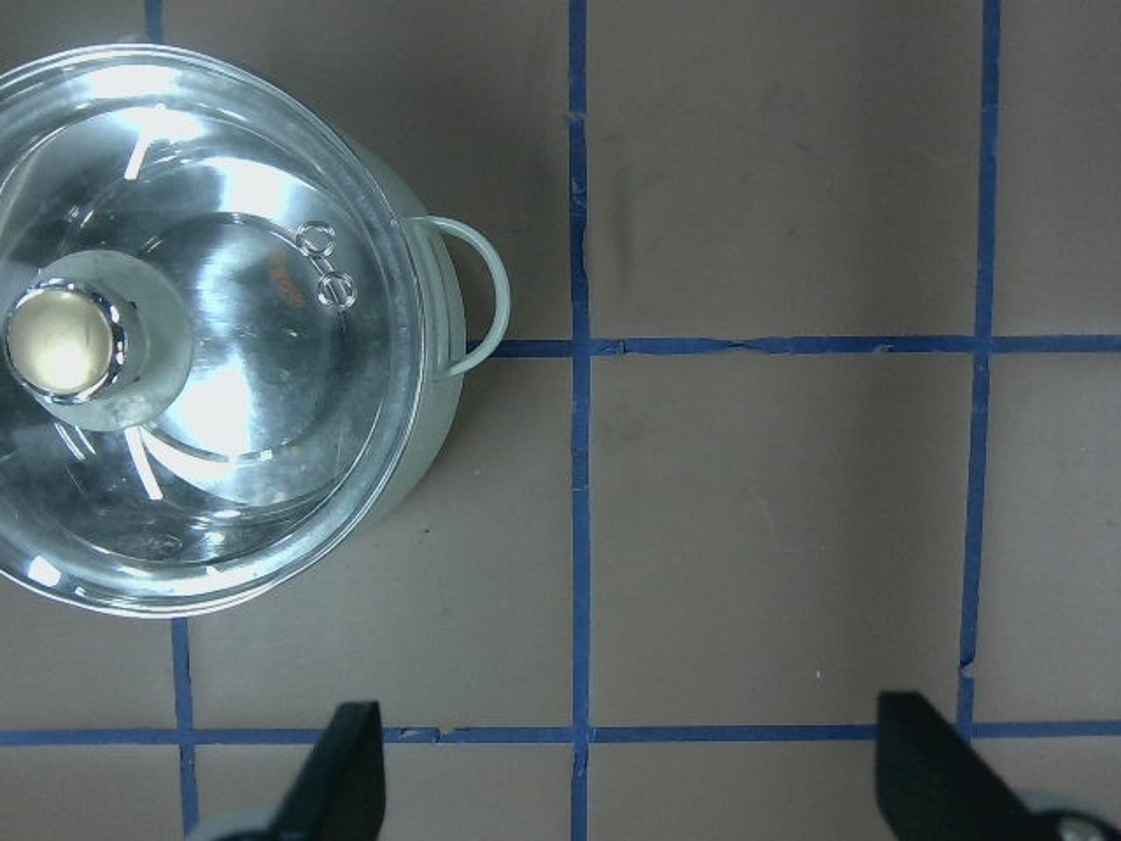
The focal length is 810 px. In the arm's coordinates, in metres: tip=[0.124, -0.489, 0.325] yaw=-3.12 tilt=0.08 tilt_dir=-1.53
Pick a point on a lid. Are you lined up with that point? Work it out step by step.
Lid: at (212, 333)
Spot straight below the gripper: (587, 499)
Error right in the picture ~ -0.177 m
Error up in the picture ~ 0.096 m
Picture right, in the arm's axes = (cos(yaw), sin(yaw)) = (cos(-3.12), sin(-3.12)) = (-1.000, -0.022)
Picture up, in the arm's axes = (-sin(yaw), cos(yaw)) = (0.022, -1.000)
Move = error right * picture right + error up * picture up = -0.177 * (-1.000, -0.022) + 0.096 * (0.022, -1.000) = (0.179, -0.092) m
New position = tip + move = (0.124, -0.489) + (0.179, -0.092) = (0.303, -0.581) m
Distance to move = sqrt(0.179**2 + (-0.092)**2) = 0.201 m
Lined up (within 0.02 m)? 0.201 >= 0.02, so no
